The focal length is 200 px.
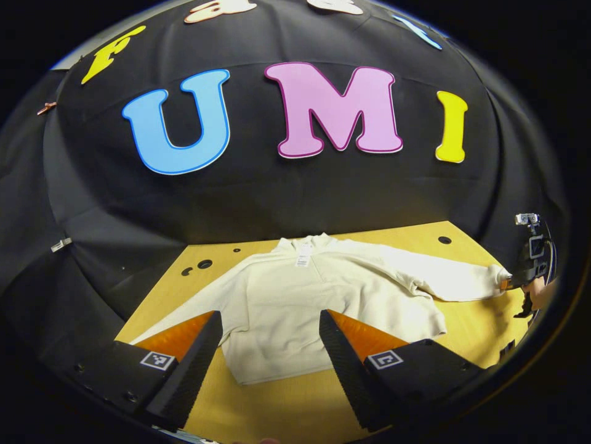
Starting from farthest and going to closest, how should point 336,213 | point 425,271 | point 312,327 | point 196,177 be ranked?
1. point 336,213
2. point 196,177
3. point 425,271
4. point 312,327

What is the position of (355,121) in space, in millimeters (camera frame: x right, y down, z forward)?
(162, -292, 432)

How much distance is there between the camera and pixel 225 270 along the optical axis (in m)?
0.554

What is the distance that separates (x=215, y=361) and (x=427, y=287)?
48.1 centimetres

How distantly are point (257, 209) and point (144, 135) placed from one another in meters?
0.447

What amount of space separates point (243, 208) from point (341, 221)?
320 mm

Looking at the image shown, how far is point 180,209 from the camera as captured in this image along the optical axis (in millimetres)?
574

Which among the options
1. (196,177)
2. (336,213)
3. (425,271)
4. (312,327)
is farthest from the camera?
(336,213)

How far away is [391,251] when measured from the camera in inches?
21.13

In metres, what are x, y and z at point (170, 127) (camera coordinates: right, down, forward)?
(-0.334, -0.303, 0.408)

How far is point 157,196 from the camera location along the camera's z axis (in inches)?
20.82

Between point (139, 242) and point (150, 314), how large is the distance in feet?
1.286

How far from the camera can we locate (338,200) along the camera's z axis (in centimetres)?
58.7

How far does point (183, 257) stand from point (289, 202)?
1.468 feet

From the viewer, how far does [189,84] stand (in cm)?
34.5

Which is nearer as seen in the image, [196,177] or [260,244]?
[196,177]

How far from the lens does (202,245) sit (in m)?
0.699

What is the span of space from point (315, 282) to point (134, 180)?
26.25 inches

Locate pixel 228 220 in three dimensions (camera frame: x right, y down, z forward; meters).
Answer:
(-0.220, -0.006, 0.625)

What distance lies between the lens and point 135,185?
48.9 cm

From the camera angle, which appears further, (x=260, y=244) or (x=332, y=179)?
(x=260, y=244)

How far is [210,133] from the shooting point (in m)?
0.433

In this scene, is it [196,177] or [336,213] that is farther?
[336,213]
